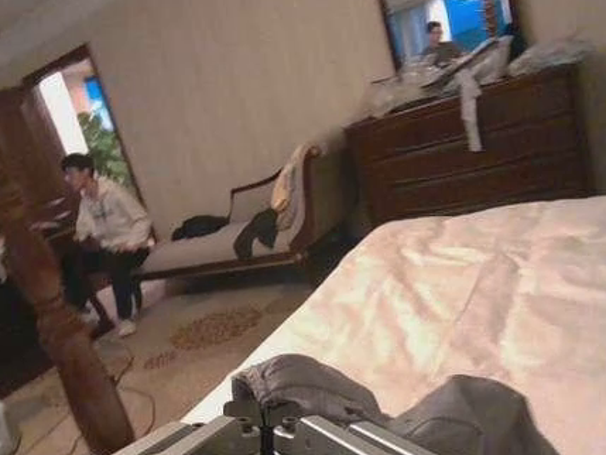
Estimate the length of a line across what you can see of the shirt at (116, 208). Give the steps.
Actual span ≈ 44.3 cm
Edge pixels: (107, 247), (122, 187)
Apparent span = √((122 − 107)² + (247 − 187)²) = 62 px
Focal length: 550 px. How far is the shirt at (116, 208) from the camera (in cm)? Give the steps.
Depth = focal length × actual span ÷ apparent span = 550 × 44.3 ÷ 62 = 393.0 cm
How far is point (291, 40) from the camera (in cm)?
370.1
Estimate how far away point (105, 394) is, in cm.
104.7
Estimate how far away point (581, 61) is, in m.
2.551
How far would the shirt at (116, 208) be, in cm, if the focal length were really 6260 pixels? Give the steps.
Depth = focal length × actual span ÷ apparent span = 6260 × 44.3 ÷ 62 = 4472.9 cm
